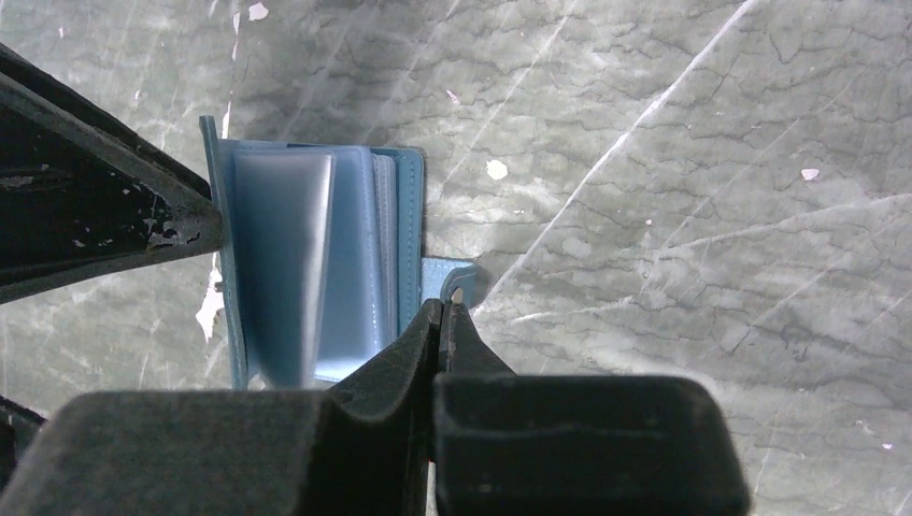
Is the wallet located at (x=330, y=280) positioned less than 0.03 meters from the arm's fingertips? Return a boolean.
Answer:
false
